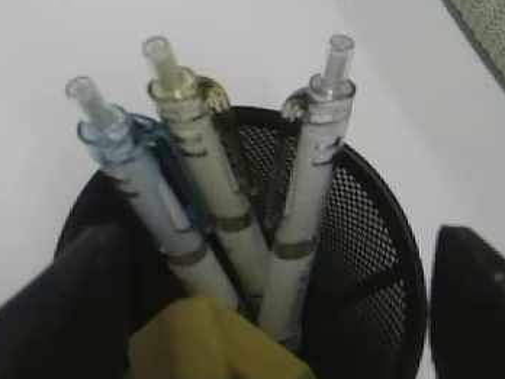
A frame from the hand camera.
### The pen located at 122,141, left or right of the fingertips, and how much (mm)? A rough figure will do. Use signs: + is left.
30

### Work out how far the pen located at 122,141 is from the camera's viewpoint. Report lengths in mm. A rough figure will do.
142

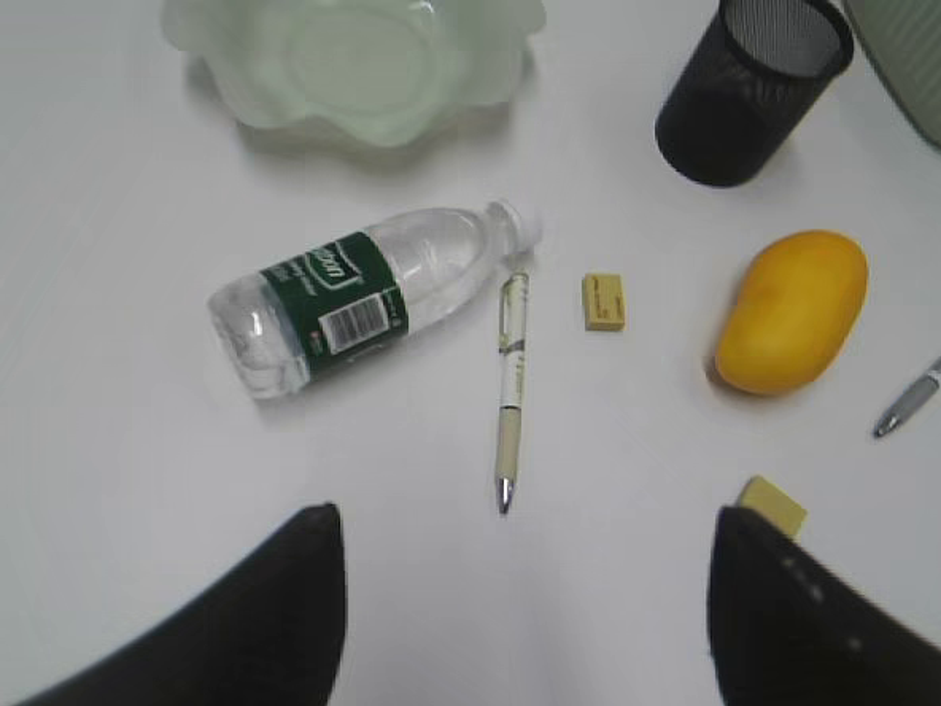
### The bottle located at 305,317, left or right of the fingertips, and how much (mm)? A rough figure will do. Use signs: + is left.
96

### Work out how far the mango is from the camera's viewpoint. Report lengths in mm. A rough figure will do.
413

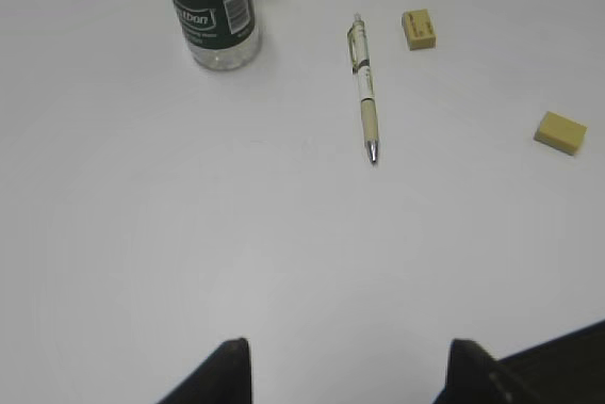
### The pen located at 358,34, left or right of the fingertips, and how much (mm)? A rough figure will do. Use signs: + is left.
-14

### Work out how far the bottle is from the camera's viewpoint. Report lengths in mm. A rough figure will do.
388

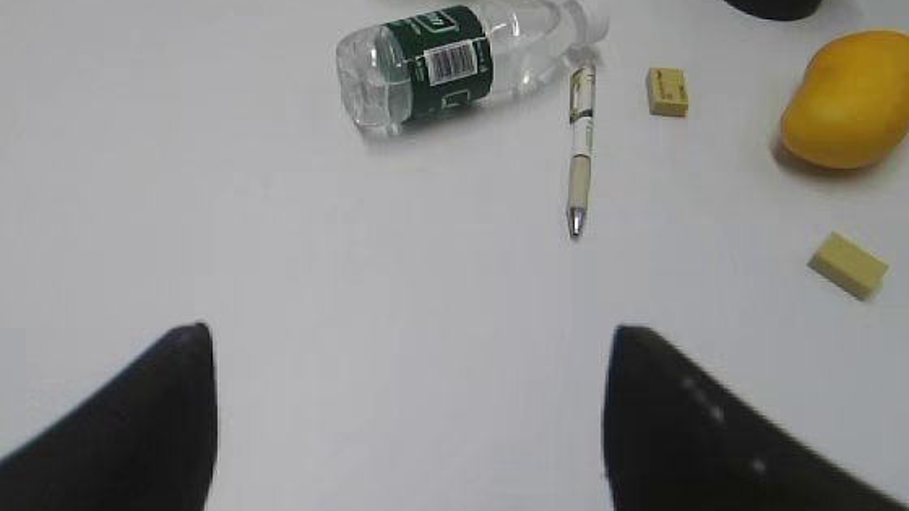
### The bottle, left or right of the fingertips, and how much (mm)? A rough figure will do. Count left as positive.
-7

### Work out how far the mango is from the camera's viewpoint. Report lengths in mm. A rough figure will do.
438

